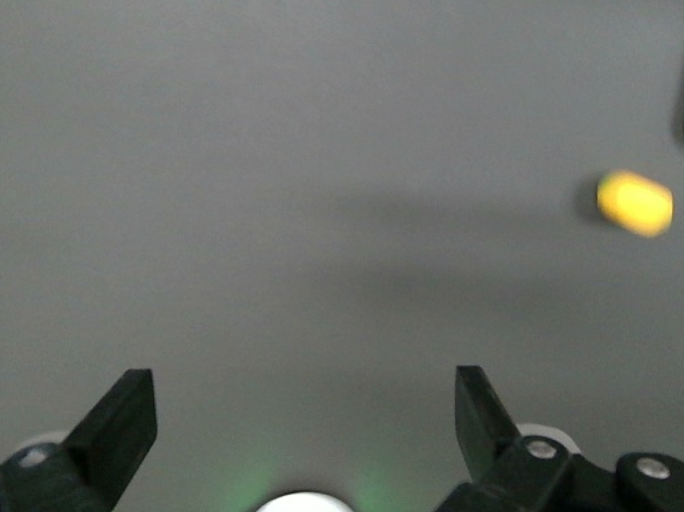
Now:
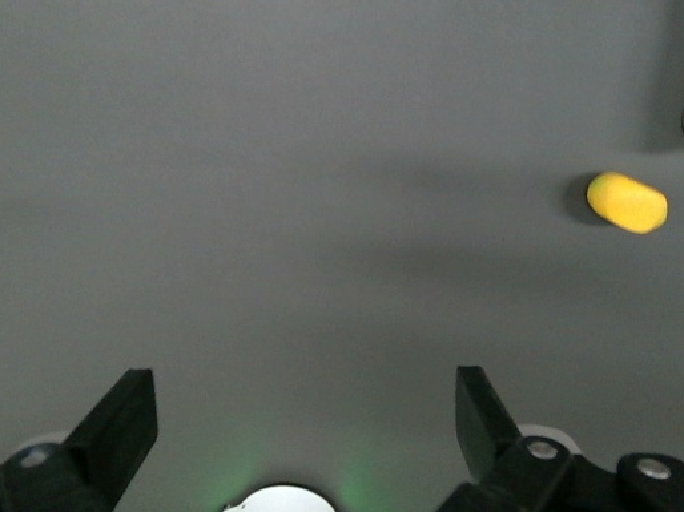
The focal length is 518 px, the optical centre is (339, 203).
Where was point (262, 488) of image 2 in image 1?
[281, 495]
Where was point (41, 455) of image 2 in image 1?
on the gripper
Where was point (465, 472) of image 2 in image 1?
on the gripper
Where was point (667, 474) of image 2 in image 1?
on the gripper
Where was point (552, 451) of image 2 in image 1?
on the gripper
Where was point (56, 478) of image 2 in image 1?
on the gripper
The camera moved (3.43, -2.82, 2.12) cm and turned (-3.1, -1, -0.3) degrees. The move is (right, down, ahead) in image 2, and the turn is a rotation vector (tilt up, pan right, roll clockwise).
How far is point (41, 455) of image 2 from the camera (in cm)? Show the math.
Same point in image 1: it moves with the camera, so can't triangulate
Estimated depth ≈ 10.5 cm
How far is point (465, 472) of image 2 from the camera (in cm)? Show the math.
Same point in image 1: it moves with the camera, so can't triangulate
Estimated depth ≈ 68.2 cm
